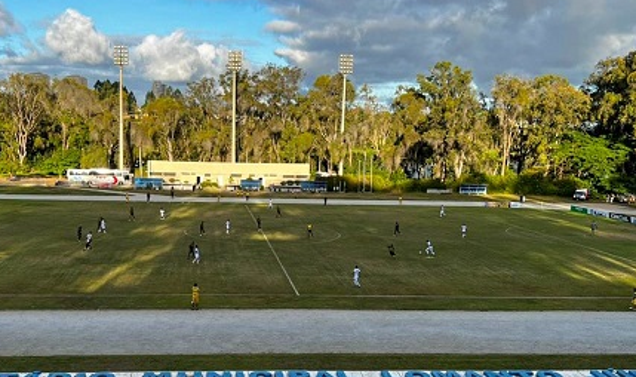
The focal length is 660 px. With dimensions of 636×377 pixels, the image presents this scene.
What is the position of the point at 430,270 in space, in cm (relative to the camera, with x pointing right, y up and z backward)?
(777, -573, -4624)

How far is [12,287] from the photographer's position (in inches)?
1468

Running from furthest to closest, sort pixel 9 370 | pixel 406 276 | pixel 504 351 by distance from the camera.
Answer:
1. pixel 406 276
2. pixel 504 351
3. pixel 9 370

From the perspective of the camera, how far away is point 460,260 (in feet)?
165

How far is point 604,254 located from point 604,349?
2844 cm

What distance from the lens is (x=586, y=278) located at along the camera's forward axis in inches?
1807

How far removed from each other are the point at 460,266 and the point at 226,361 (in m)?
26.6

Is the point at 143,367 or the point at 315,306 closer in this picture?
the point at 143,367

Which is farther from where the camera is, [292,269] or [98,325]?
[292,269]

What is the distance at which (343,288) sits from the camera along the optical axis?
39.9 m

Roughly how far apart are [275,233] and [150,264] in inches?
697

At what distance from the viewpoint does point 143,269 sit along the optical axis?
1701 inches

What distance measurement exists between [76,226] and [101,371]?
4062 cm

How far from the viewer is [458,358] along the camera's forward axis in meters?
27.0

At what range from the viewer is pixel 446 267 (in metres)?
47.4

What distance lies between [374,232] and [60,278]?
32.4 m

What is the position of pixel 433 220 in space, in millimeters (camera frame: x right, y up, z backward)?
(13014, -3657, -75708)

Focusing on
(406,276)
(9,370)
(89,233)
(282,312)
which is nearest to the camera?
(9,370)

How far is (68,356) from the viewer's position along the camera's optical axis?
2528cm

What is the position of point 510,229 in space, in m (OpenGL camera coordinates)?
(19.90, -4.28, -69.88)

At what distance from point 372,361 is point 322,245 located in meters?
29.1

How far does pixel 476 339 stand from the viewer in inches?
1185

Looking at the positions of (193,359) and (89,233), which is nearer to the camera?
(193,359)
